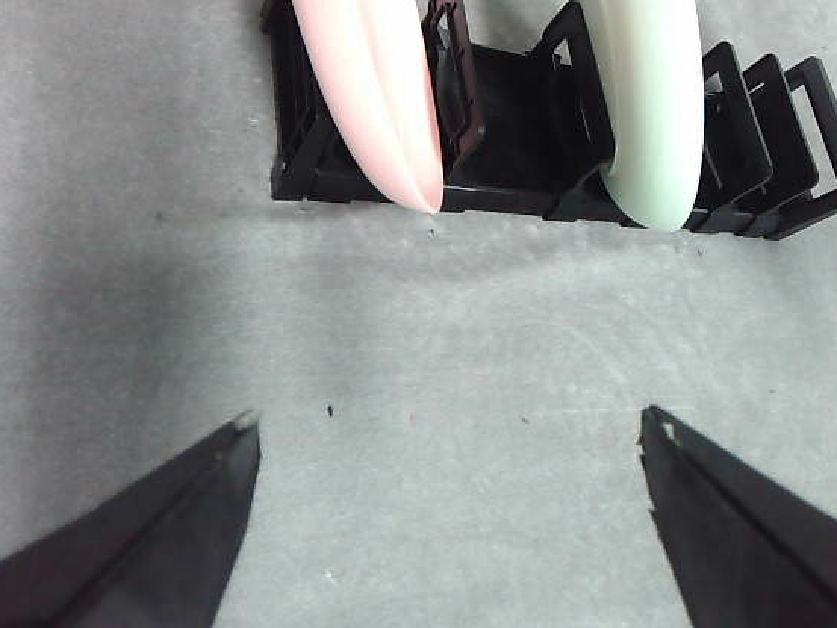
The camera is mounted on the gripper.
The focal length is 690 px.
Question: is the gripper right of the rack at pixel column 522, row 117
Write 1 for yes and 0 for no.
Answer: 0

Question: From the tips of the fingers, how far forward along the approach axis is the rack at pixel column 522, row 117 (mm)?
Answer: 344mm

